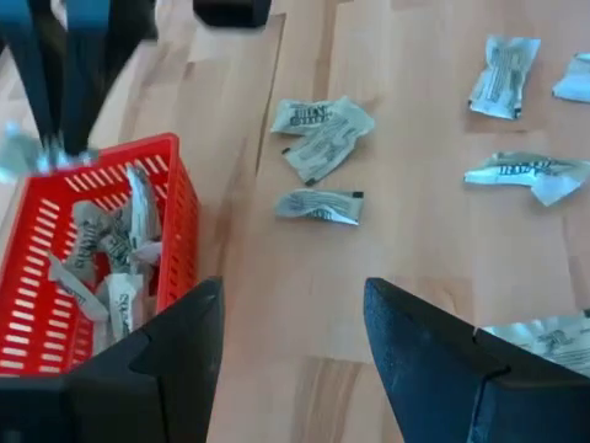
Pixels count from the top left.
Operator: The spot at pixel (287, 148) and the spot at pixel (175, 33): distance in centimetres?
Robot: Just about 19.4 cm.
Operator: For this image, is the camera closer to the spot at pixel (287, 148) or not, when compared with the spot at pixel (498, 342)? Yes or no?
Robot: No.
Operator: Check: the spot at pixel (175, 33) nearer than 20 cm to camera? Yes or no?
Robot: No.
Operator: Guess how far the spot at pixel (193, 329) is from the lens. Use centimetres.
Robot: I'd say 7.3 cm.
